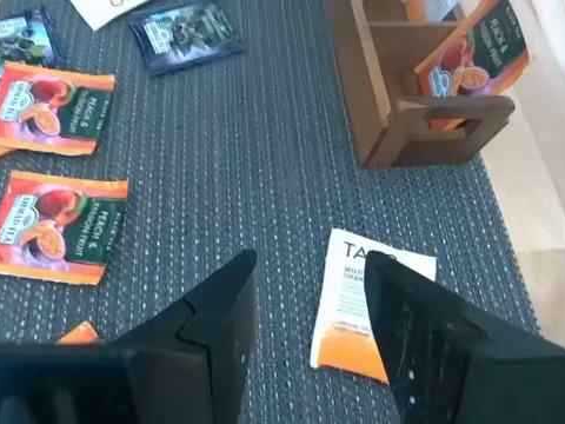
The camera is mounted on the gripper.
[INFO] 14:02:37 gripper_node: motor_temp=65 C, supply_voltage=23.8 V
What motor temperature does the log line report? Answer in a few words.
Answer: 65 C
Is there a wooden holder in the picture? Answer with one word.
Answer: Yes
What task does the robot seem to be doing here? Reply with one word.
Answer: Sorting
What's the as-the-crow-flies distance from the spot at [347, 303] to the spot at [298, 139], in mm? A rough figure will do. Just the number.
Answer: 117
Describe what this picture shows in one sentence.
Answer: A black gripper reaches toward a white and orange packet on a dark speckled surface, with several tea packets to the left and a brown wooden holder at the top right.
